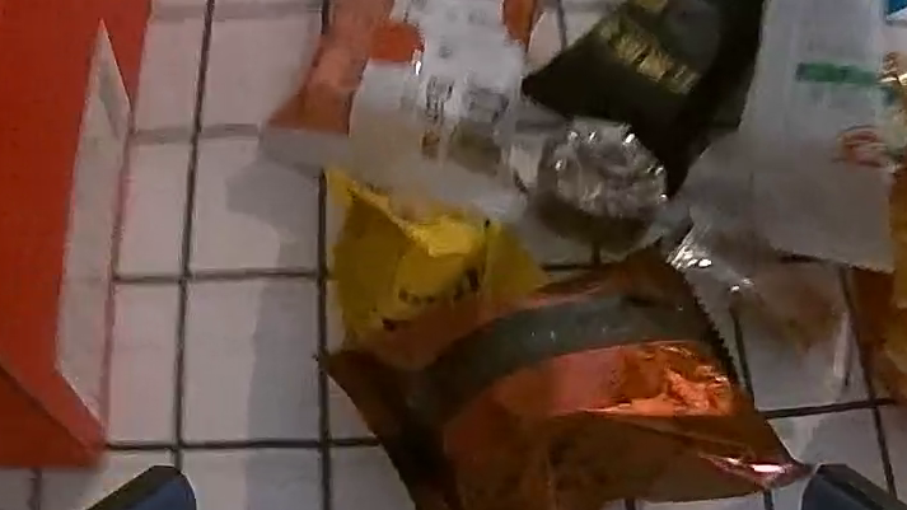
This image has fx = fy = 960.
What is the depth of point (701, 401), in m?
0.199
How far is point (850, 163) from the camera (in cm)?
23.3
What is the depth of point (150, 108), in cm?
26.9
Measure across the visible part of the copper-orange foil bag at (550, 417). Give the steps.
Actual size ≈ 7.8 cm
Edge pixels: (413, 499), (709, 323)
Size in the image = √((709 − 413)² + (499 − 323)²) = 344 px
